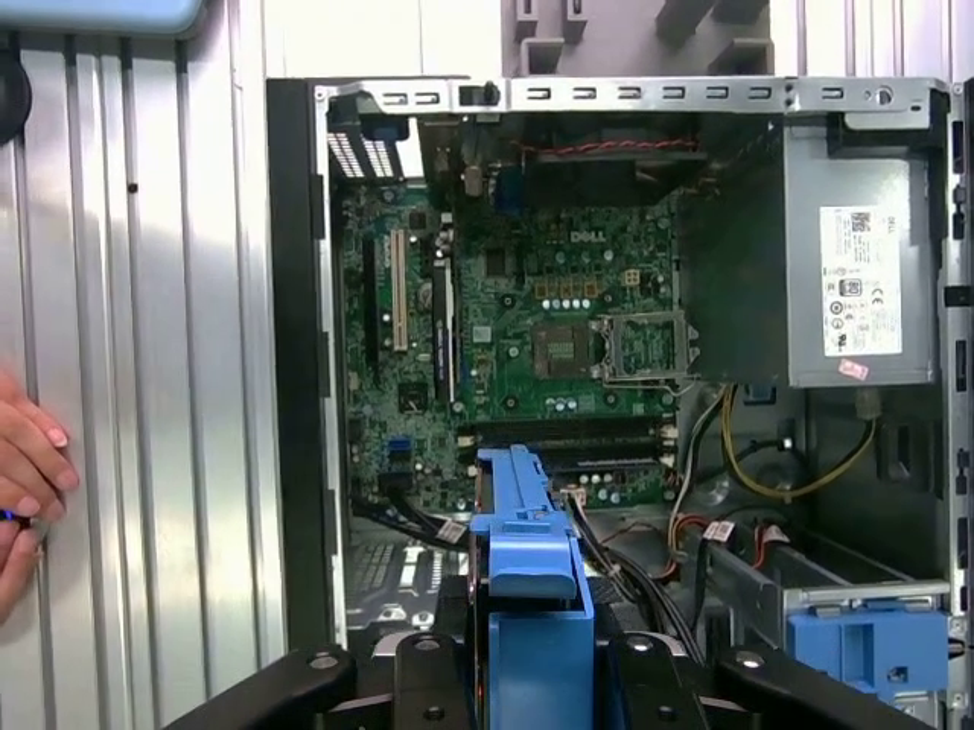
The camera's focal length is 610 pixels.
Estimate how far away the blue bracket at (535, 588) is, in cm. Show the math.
Physical size ≈ 2.2 cm
Opposite edges: (487, 593), (586, 584)
Size in the image = √((586 - 487)² + (593 - 584)²) = 99 px
Distance = focal length × physical size / size in the image = 610 × 2.2 / 99 = 13.6 cm
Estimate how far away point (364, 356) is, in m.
0.444
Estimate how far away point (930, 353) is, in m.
0.317
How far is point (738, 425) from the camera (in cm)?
47.0
